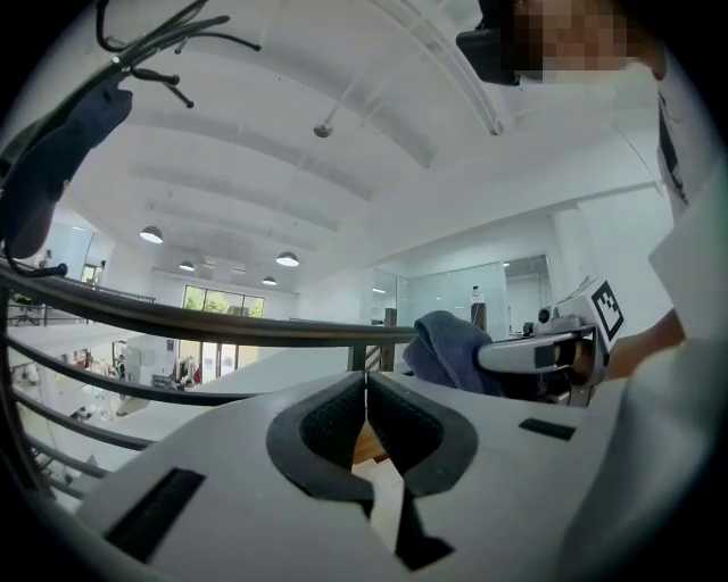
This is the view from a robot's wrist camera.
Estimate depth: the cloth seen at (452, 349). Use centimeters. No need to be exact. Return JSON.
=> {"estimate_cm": 16}
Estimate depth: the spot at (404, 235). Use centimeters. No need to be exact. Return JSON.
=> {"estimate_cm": 315}
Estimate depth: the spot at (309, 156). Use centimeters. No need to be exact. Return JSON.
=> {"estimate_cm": 276}
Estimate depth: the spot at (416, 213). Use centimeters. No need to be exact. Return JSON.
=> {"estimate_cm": 295}
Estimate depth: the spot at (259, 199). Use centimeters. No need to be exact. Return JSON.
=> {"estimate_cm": 362}
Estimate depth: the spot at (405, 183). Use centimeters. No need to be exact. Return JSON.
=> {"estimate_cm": 323}
